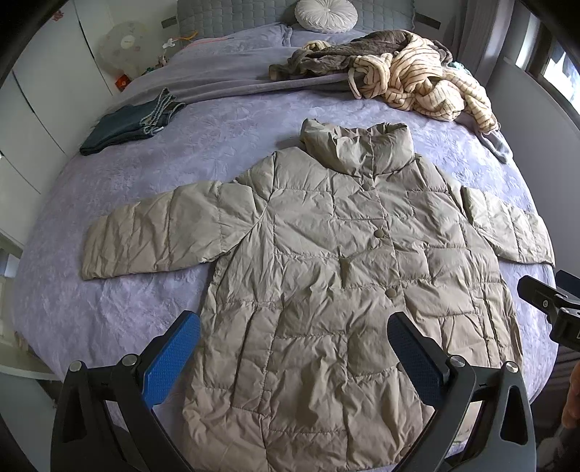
Give the pixel coordinates of the lilac bedspread. Don't guess: give 'none' if it isn't shown.
152,159
From the camera, how far is the padded jacket at 344,272, in centimetres? A rough figure will do. Just the number. Don't guess: give 'none' if it isn't shown.
31
Tell me how far into the scene point 303,68 sits, measured from the camera. Report lengths in centimetres. A rough figure will do. Just the number.
51
camera to point 349,264 distance pls
Report lengths in centimetres. A rough figure will do. Just the number.
32
